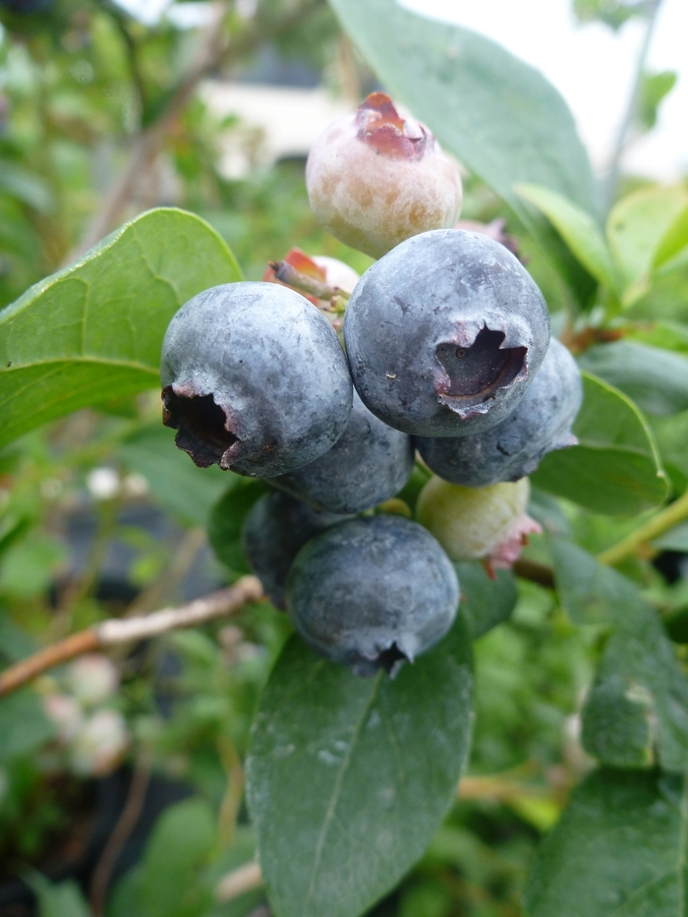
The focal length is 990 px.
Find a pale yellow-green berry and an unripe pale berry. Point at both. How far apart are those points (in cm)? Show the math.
Pale yellow-green berry: at (472, 515), depth: about 9.2 cm
Unripe pale berry: at (380, 179), depth: about 8.6 cm
Gap in the image plane: about 3.1 cm
Depth gap = 9.2 - 8.6 = 0.6 cm
Distance = sqrt(gap in the image plane^2 + depth gap^2) = sqrt(3.1^2 + 0.6^2) = 3.2 cm
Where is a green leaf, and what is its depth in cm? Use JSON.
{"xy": [606, 457], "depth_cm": 9.6}
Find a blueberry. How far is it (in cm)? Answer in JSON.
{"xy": [444, 333], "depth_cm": 7.1}
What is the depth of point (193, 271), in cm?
8.7
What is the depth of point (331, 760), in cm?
10.2
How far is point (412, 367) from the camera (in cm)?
7.1
